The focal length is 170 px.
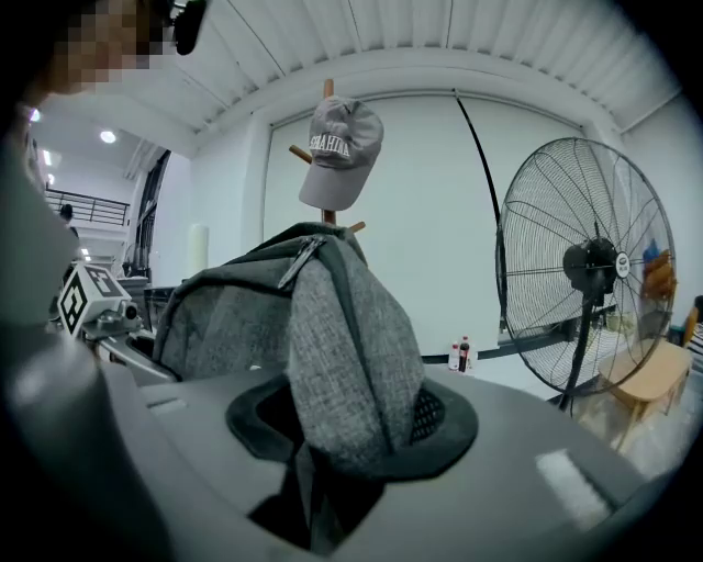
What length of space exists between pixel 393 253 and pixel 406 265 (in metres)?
0.113

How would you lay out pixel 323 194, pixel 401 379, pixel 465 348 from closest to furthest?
pixel 401 379, pixel 323 194, pixel 465 348

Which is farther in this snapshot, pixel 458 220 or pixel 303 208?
pixel 303 208

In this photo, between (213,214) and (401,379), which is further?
(213,214)

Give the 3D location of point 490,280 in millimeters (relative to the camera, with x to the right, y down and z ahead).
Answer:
(874, 19, 878)

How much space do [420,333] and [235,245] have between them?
56.81 inches

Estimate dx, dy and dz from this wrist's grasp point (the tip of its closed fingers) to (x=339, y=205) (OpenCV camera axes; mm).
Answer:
(-18, -186, 186)

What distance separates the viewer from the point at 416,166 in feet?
3.172

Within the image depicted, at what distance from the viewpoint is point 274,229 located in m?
1.250

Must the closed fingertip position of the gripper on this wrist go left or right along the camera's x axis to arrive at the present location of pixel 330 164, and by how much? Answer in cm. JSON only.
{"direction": "left", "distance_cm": 3.4}

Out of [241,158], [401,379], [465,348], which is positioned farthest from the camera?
[241,158]

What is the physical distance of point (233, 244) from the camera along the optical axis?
3.533ft

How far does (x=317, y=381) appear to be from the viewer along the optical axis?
0.067m

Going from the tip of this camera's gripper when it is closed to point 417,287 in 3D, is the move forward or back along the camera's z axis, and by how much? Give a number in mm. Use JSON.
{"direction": "forward", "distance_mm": 893}

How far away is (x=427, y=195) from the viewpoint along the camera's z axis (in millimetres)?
960

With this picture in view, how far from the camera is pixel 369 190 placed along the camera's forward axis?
105.4 cm

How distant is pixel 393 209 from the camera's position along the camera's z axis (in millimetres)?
1020

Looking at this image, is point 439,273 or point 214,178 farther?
point 214,178

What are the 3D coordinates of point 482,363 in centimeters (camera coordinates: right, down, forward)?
(89.4, 59.8, 89.4)

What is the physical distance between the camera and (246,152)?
42.08 inches

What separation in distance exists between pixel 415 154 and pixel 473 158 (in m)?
0.426

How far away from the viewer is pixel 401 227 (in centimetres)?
101.3

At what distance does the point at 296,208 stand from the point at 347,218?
1.452ft

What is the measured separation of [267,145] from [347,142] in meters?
1.673

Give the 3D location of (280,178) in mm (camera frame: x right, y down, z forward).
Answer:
(-622, -851, 1230)

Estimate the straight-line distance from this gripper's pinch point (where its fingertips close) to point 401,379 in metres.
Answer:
0.046

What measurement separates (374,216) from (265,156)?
1.226 meters
